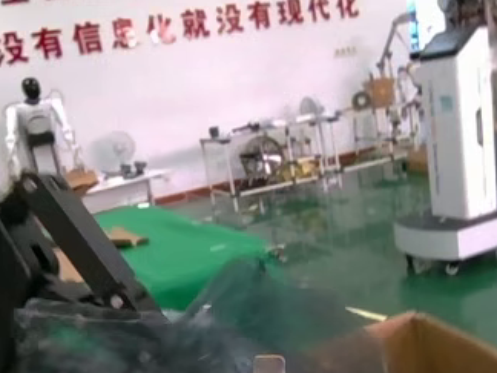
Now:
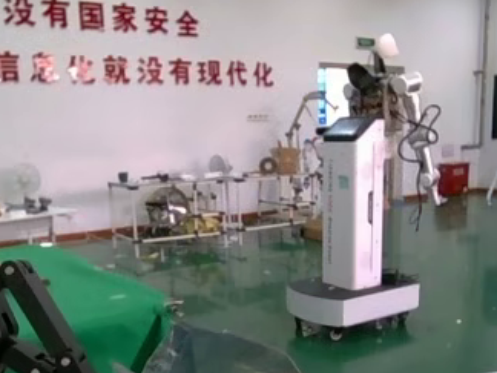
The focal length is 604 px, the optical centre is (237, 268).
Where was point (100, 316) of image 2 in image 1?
[200, 269]
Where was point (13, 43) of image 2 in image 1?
[92, 13]
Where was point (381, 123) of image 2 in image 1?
[484, 32]
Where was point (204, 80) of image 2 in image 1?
[285, 20]
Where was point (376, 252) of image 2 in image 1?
[490, 175]
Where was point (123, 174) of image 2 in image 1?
[214, 129]
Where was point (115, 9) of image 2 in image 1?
out of view
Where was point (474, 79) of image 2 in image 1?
out of view
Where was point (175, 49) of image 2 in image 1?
out of view
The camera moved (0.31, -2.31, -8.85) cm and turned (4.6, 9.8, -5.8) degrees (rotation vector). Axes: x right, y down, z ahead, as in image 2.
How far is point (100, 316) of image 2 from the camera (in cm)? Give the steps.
Same point in image 1: (200, 269)
Lens distortion: small
With the camera's turn undone = (200, 269) rotated by (-4.6, -9.8, 5.8) degrees = (92, 309)
Disparity in x = 92 - 100 = -8 px, too small to triangulate
Depth: about 140.5 cm
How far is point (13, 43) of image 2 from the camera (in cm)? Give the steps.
Same point in image 1: (92, 13)
Lens distortion: small
With the camera's turn undone = (92, 13) rotated by (-4.6, -9.8, 5.8) degrees = (9, 38)
Disparity in y = 38 - 43 = -5 px, too small to triangulate
Depth: about 530.5 cm
